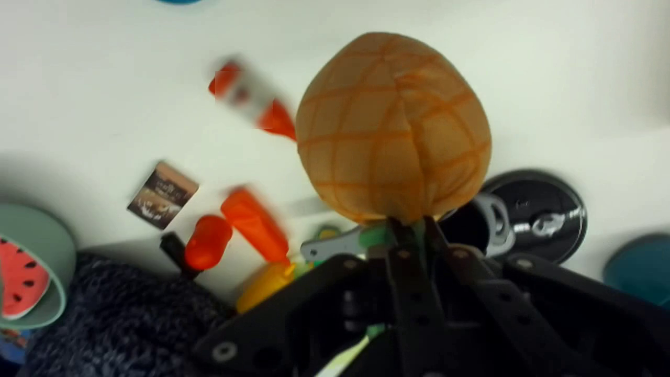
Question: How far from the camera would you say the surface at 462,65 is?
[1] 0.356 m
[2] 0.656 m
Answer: [1] 0.356 m

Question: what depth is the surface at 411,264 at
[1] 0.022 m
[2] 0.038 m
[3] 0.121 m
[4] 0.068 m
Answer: [3] 0.121 m

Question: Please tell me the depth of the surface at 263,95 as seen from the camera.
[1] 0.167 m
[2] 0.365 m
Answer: [2] 0.365 m

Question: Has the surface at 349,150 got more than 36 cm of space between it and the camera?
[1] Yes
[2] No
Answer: [2] No

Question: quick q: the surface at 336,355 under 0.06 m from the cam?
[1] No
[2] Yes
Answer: [1] No

